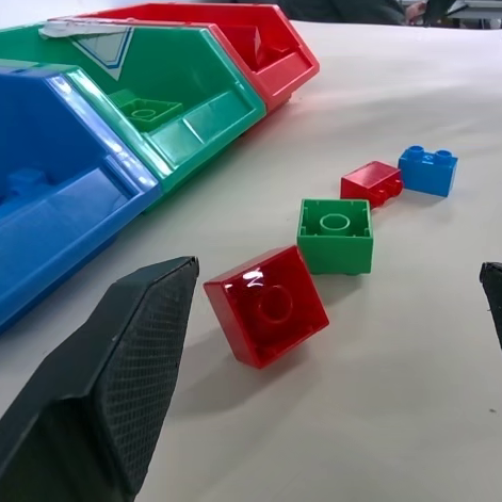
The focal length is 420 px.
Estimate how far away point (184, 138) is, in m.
0.237
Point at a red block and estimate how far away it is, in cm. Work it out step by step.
Position in the image: (266, 305)
Edges: (222, 329), (313, 287)
Size in pixels = √((313 − 222)² + (329 − 287)²) = 100 px
Physical size ≈ 3.6 cm
Distance from the camera = focal length × physical size ÷ size in pixels = 420 × 3.6 ÷ 100 = 15.1 cm
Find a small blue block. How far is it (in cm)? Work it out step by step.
Position in the image: (428, 172)
Edges: (399, 163), (453, 175)
Size in pixels = √((453 − 399)² + (175 − 163)²) = 55 px
Physical size ≈ 3.2 cm
Distance from the camera = focal length × physical size ÷ size in pixels = 420 × 3.2 ÷ 55 = 24.4 cm
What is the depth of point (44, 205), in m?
0.159
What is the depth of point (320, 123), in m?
0.356
